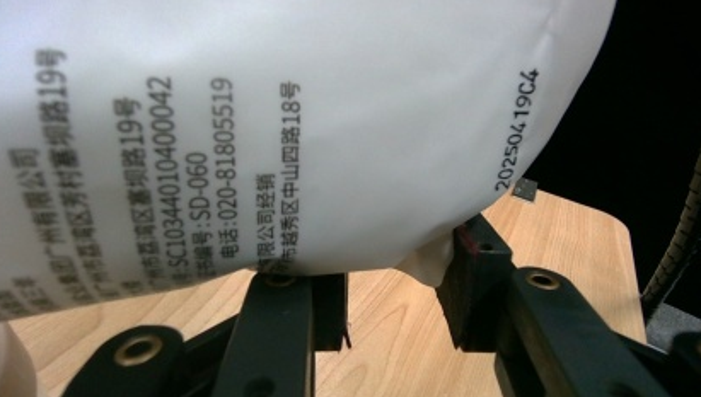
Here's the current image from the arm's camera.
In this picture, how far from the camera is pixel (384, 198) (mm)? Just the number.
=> 64
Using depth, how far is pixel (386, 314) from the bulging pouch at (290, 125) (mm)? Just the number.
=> 177
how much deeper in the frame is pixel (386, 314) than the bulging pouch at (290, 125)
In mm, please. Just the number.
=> 157
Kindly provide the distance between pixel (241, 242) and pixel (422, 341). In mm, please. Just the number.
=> 163
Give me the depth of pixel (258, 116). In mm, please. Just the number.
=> 52
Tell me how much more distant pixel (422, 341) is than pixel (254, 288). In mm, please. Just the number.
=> 128
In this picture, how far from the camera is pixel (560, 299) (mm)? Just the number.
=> 66
